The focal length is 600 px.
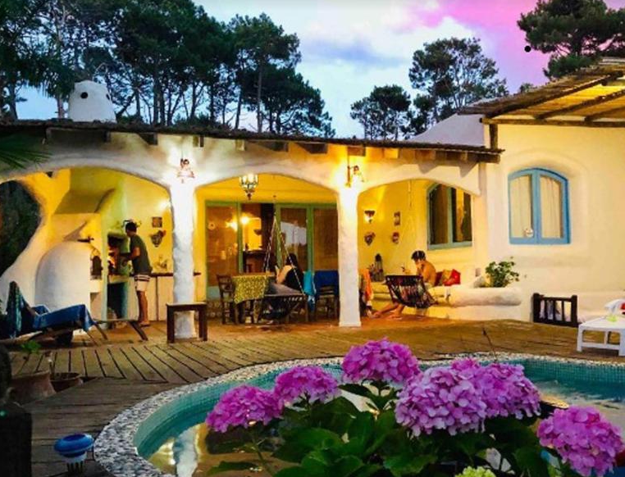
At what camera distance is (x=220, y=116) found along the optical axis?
2501 cm

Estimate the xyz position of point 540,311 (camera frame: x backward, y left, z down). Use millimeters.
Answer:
(-10245, -3985, 1284)

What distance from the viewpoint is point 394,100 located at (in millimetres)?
29555

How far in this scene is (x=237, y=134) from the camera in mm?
8778

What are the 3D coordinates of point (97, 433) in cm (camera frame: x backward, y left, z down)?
(-363, 129, 118)

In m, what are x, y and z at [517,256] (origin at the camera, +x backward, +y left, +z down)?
(-10.48, -3.65, 0.31)

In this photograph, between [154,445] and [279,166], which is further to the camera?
[279,166]

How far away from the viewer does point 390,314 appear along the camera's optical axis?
12.0 m

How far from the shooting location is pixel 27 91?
68.5 ft

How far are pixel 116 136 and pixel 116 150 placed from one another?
0.21m

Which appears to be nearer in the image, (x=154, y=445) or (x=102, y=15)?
(x=154, y=445)

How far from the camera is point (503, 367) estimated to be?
154cm

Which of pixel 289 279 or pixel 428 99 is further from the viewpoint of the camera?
pixel 428 99

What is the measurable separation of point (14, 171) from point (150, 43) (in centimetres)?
1475

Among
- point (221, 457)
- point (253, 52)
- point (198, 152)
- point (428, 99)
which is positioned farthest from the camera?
point (428, 99)

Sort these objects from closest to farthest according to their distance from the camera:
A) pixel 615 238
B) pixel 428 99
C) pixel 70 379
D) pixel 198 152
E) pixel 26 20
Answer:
pixel 70 379
pixel 198 152
pixel 615 238
pixel 26 20
pixel 428 99

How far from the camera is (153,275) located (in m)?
11.4

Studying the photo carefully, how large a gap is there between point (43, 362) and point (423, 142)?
6.72 m

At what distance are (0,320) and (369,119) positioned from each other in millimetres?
24736

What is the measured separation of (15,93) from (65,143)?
14477mm

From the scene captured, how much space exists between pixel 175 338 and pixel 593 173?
7833 mm

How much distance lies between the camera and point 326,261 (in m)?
14.6

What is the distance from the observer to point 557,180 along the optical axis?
1097 cm
